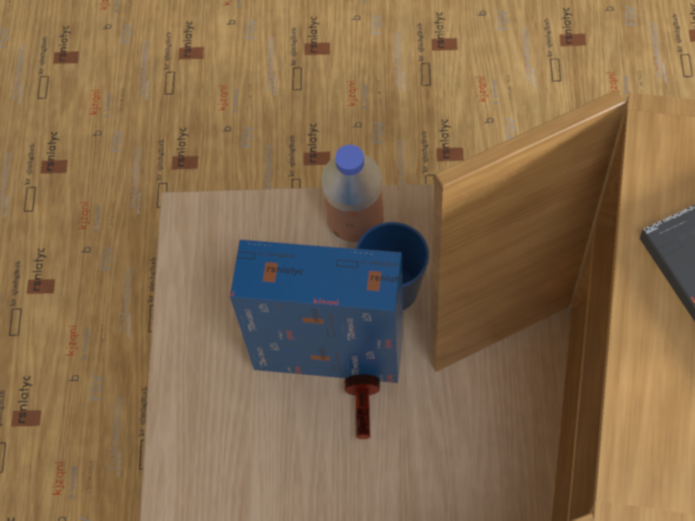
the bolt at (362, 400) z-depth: 1.32m
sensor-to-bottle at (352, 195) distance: 1.33m
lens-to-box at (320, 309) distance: 1.19m
